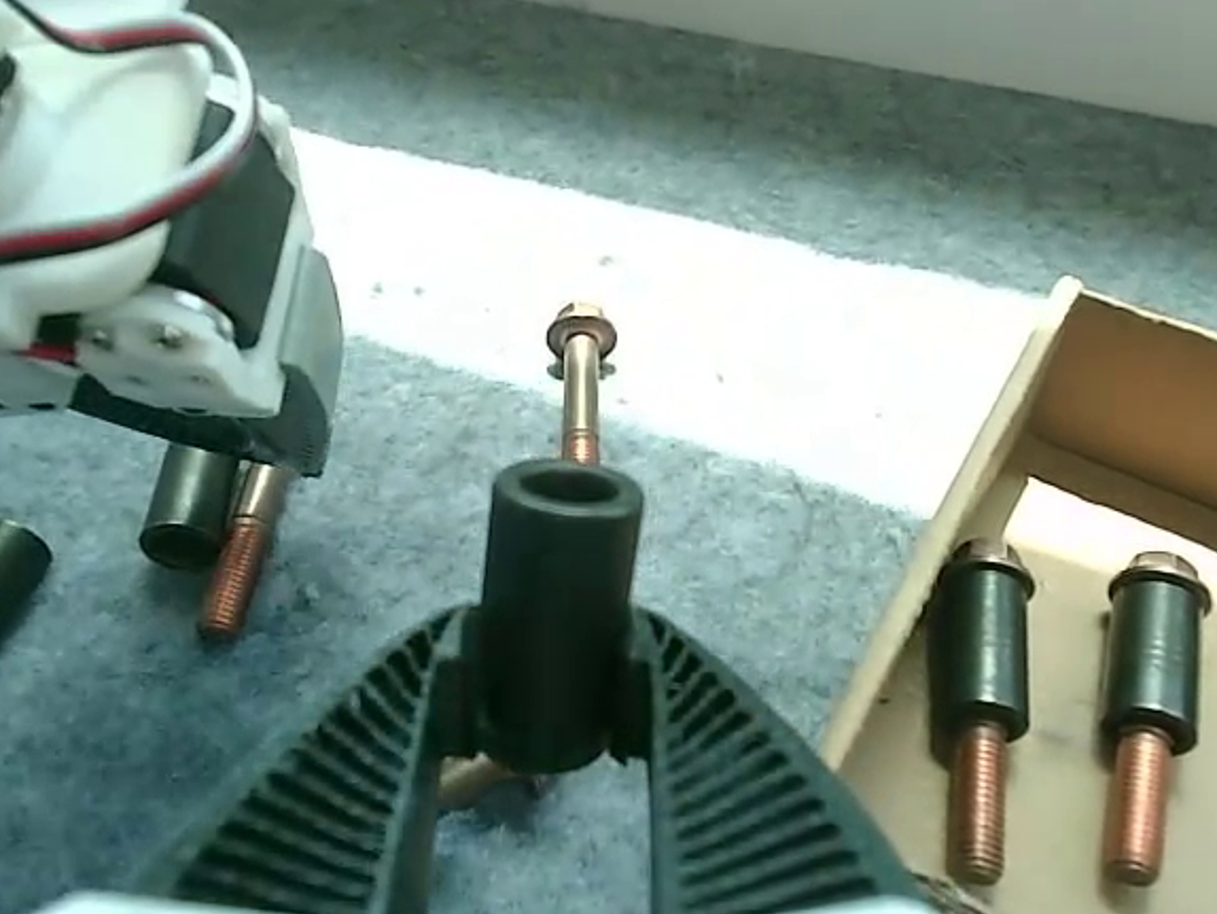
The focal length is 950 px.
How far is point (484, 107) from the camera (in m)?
0.379
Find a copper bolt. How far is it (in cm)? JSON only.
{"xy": [980, 749], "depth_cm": 19.2}
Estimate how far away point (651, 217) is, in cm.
33.3
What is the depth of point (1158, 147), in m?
0.371
